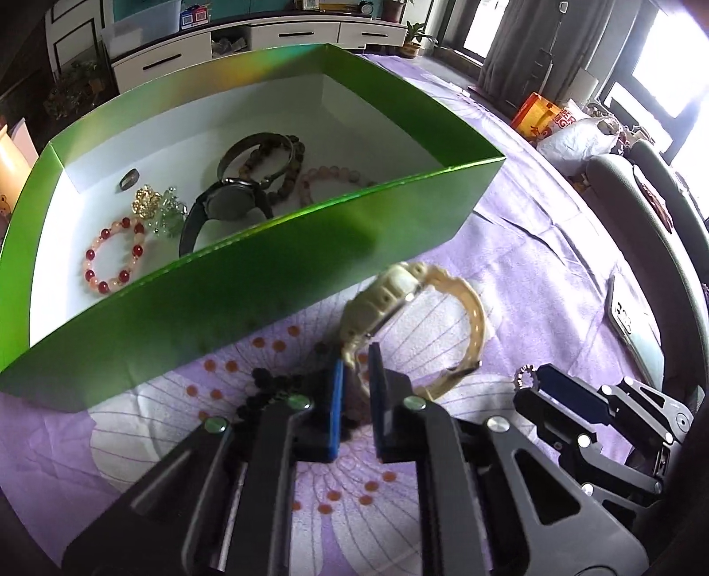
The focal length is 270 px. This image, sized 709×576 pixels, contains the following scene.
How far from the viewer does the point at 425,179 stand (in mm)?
91

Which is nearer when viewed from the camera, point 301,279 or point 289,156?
point 301,279

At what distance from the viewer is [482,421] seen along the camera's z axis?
122mm

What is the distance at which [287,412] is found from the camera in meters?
0.073

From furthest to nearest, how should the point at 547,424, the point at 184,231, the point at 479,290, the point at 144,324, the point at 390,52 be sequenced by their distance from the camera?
the point at 390,52 → the point at 479,290 → the point at 184,231 → the point at 547,424 → the point at 144,324

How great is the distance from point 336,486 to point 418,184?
0.438 ft

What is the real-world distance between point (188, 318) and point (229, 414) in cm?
5.6

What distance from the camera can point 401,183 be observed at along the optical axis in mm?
87

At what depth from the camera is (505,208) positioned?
0.683 ft

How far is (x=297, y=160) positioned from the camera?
0.603ft

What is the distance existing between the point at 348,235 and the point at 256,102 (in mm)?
204

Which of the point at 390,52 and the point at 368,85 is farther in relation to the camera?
the point at 390,52

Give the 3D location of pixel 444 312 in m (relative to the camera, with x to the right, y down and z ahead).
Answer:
(0.052, 0.018, 0.150)

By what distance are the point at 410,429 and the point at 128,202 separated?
236mm

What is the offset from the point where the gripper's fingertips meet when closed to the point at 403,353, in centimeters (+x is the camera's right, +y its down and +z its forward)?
(2.6, 0.3, 0.6)

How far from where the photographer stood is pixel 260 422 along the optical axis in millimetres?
67

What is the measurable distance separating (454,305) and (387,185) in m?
0.096

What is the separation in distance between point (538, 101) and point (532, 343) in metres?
1.416

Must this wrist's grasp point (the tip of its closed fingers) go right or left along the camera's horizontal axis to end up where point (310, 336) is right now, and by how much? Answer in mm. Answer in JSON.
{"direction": "left", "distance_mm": 22}

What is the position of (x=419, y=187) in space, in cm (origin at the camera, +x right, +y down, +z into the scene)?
(2.4, -3.4, 9.4)

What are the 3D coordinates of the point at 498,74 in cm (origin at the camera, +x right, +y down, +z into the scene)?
(111.7, -160.5, 143.0)

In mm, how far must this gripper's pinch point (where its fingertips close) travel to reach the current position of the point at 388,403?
52

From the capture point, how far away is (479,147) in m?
0.123

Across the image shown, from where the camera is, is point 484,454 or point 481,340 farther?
point 481,340

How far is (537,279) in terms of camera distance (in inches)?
6.93

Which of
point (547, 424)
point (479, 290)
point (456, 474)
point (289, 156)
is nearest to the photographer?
point (456, 474)

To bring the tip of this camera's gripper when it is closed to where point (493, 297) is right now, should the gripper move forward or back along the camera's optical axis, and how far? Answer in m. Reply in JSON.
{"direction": "forward", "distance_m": 0.031}
